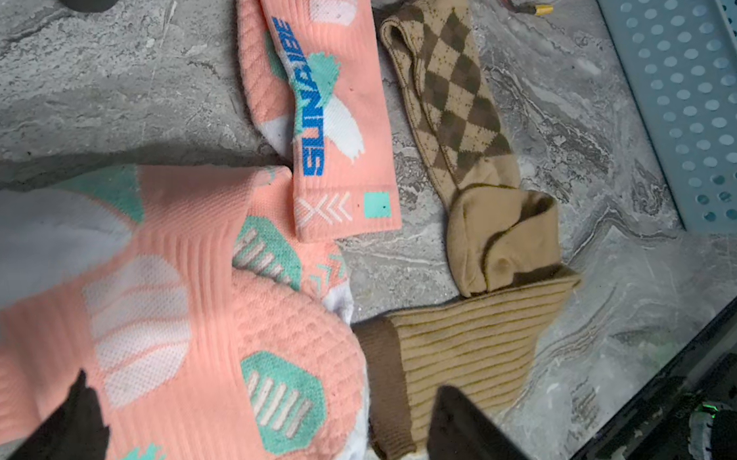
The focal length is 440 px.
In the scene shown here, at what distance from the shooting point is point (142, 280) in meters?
0.169

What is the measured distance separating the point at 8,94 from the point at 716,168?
545 millimetres

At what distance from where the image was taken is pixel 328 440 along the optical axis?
22.6cm

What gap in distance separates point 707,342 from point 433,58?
1.181 feet

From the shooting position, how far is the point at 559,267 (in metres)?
0.361

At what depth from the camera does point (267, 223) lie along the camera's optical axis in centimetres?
23.1

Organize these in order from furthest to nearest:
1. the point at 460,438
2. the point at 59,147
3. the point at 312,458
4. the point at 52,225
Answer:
the point at 312,458 > the point at 59,147 > the point at 52,225 > the point at 460,438

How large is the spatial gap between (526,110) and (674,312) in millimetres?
217

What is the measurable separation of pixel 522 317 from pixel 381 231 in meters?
0.110

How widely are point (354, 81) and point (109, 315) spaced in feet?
0.603

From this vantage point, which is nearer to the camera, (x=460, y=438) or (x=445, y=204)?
(x=460, y=438)

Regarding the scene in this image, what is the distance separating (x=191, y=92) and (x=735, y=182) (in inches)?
18.19

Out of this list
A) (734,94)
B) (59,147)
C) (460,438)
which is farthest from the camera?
(734,94)

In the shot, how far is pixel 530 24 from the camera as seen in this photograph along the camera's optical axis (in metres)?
0.411

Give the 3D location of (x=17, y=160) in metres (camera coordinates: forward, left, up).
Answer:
(0.173, 0.162, 0.029)

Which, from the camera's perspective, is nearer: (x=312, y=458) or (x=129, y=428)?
(x=129, y=428)

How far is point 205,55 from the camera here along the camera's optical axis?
0.763 ft

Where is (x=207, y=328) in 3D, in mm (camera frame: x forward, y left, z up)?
(194, 73, -41)

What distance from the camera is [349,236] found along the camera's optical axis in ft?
0.854

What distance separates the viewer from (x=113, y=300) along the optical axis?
6.32 inches

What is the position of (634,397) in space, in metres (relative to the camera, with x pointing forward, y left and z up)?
(0.415, -0.196, -0.116)

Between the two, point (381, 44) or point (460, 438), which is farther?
point (381, 44)

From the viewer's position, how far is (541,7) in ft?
1.299
